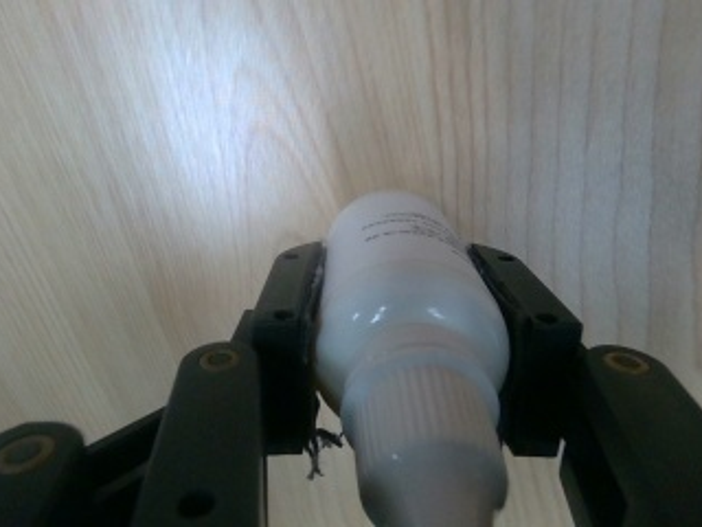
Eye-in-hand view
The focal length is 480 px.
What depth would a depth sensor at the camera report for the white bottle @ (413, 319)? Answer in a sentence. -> In this image, the depth of the white bottle @ (413, 319) is roughly 7.5 centimetres.
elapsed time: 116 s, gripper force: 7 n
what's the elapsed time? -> 116 s
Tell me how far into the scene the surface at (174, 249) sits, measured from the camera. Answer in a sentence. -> The picture puts the surface at (174, 249) at a depth of 13.7 centimetres.
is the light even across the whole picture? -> no, there's a bright patch of glare toward the upper left.
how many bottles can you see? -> just one
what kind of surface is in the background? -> it's a pale surface with a wood grain pattern.
